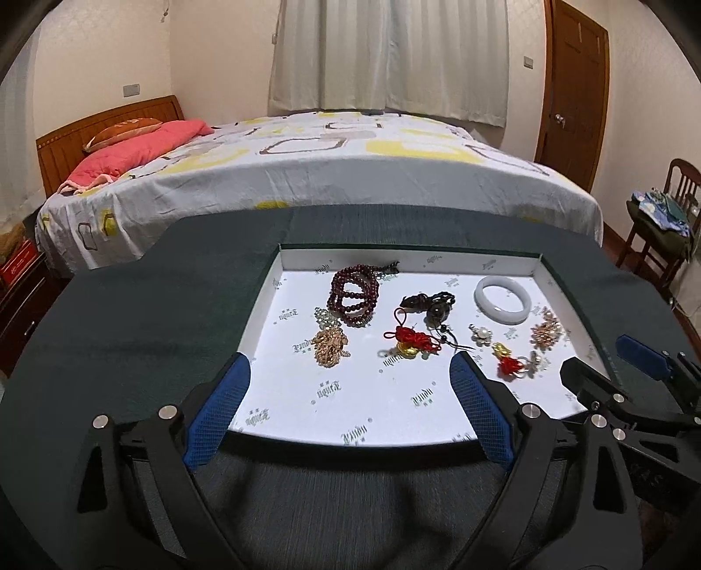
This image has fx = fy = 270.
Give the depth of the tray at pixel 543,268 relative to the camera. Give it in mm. Looks like 274 mm.
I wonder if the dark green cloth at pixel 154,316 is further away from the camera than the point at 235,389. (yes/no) Yes
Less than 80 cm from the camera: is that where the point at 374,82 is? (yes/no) No
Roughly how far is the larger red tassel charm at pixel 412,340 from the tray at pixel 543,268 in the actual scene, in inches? About 8.2 in, straight-line.
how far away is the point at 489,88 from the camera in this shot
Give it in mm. Around 1311 mm.
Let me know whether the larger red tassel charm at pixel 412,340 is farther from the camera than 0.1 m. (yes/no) Yes
